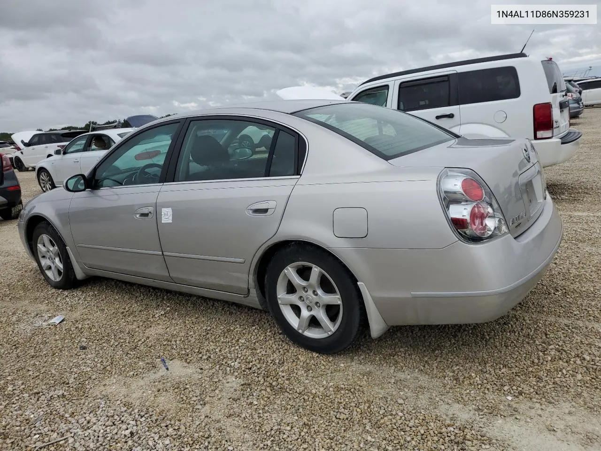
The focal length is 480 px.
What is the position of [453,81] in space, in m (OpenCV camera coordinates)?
(2.10, -1.98, 6.60)

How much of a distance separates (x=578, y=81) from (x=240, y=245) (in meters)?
30.5

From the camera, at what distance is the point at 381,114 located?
3.36 m

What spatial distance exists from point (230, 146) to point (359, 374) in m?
1.63

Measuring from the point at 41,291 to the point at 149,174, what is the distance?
188 cm

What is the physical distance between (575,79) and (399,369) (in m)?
32.0

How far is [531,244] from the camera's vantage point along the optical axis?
8.06 ft

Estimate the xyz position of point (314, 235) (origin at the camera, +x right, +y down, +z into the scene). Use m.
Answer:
(0.07, 0.05, 2.54)

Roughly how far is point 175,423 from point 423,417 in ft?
3.93

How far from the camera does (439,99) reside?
675 cm

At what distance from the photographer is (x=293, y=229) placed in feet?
8.59

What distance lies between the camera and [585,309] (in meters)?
3.06

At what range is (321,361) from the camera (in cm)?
280

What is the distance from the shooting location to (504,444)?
2.01 meters

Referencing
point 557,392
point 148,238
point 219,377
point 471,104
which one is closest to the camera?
point 557,392

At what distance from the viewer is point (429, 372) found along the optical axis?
2596mm

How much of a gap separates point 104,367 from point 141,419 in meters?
0.69

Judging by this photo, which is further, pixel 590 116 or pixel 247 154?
pixel 590 116

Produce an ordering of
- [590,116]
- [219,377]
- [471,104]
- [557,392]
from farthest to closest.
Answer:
[590,116]
[471,104]
[219,377]
[557,392]

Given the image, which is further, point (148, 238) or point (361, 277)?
point (148, 238)

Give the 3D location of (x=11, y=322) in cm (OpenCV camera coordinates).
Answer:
(-228, 77, 378)

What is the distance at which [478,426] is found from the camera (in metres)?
2.13

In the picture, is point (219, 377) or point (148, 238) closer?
point (219, 377)
